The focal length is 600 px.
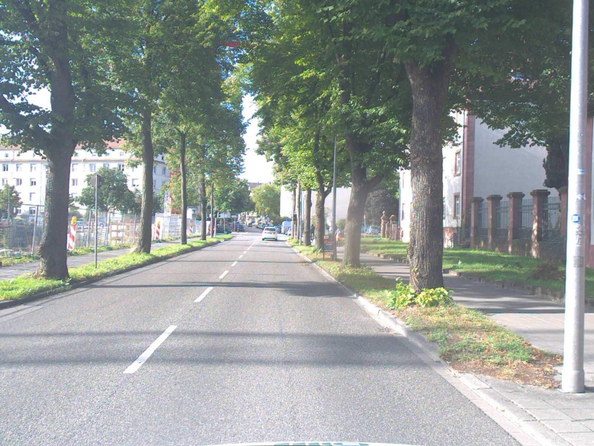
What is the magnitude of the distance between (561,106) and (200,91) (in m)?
15.2

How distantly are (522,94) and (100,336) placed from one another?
15228 mm

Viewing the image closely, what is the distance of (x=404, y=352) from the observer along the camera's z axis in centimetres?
779

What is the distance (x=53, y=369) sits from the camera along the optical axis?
255 inches

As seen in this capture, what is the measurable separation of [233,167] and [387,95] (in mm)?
32321

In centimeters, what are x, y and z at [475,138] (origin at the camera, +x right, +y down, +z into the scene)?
(1383, -625, 4646)

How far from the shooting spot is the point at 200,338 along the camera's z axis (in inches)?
326

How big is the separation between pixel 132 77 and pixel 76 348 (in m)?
11.8

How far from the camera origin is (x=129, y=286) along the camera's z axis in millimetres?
16003

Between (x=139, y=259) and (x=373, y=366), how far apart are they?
62.7 feet

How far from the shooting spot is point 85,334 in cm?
861

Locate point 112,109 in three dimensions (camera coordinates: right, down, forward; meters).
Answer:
(-4.72, -2.77, 15.26)

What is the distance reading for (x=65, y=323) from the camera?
9.58 meters

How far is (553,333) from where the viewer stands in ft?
29.2

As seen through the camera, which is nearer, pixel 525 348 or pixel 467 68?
pixel 525 348

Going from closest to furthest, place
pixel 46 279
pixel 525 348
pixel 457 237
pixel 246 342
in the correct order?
pixel 525 348, pixel 246 342, pixel 46 279, pixel 457 237

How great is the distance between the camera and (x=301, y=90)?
29991mm

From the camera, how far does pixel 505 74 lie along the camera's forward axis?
1152 centimetres

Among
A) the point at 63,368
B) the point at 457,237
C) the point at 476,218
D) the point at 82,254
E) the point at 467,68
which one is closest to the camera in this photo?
the point at 63,368

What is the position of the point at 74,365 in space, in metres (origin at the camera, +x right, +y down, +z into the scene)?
(-2.48, 1.51, 6.66)

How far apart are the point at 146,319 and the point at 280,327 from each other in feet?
7.80

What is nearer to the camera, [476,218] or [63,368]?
[63,368]

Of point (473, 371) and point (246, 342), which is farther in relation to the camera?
point (246, 342)
